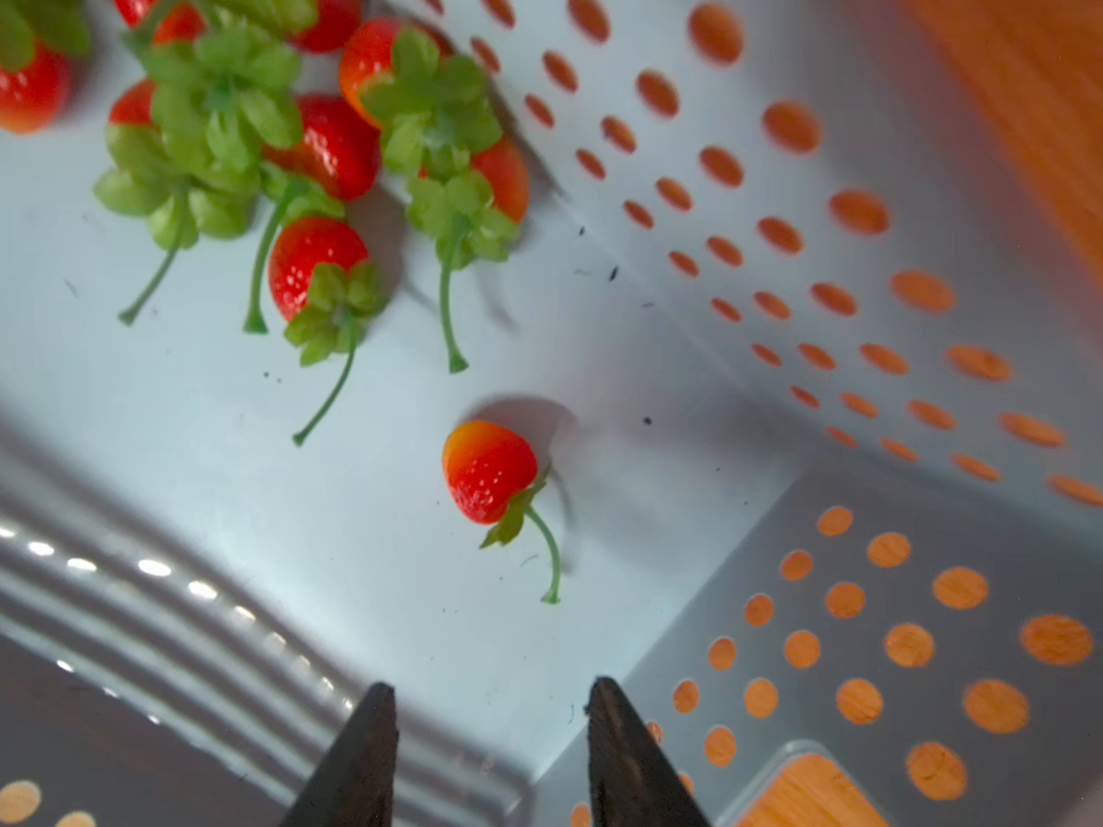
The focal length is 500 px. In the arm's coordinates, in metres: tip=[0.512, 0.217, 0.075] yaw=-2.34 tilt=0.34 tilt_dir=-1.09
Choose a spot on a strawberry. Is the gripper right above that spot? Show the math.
Strawberry: pixel (497, 479)
Where the gripper would land: (479, 584)
Error right in the picture ≈ 0.004 m
Error up in the picture ≈ 0.032 m
Picture right, in the arm's axes = (cos(yaw), sin(yaw)) = (cos(-2.34), sin(-2.34)) = (-0.696, -0.718)
Picture up, in the arm's axes = (-sin(yaw), cos(yaw)) = (0.718, -0.696)
Move = error right · picture right + error up · picture up = 0.004 · (-0.696, -0.718) + 0.032 · (0.718, -0.696) = (0.020, -0.025) m
New position = tip + move = (0.512, 0.217) + (0.020, -0.025) = (0.532, 0.192) m
Distance to move = √(0.020² + (-0.025)²) = 0.032 m
Lined up (within 0.02 m)? 0.032 ≥ 0.02, so no
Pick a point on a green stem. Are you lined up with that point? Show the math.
Green stem: pixel (551, 594)
Where the gripper would land: (479, 584)
Error right in the picture ≈ 0.021 m
Error up in the picture ≈ -0.003 m
Picture right, in the arm's axes = (cos(yaw), sin(yaw)) = (cos(-2.34), sin(-2.34)) = (-0.696, -0.718)
Picture up, in the arm's axes = (-sin(yaw), cos(yaw)) = (0.718, -0.696)
Move = error right · picture right + error up · picture up = 0.021 · (-0.696, -0.718) + (-0.003) · (0.718, -0.696) = (-0.017, -0.013) m
New position = tip + move = (0.512, 0.217) + (-0.017, -0.013) = (0.495, 0.204) m
Distance to move = √((-0.017)² + (-0.013)²) = 0.021 m
Lined up (within 0.02 m)? 0.021 ≥ 0.02, so no
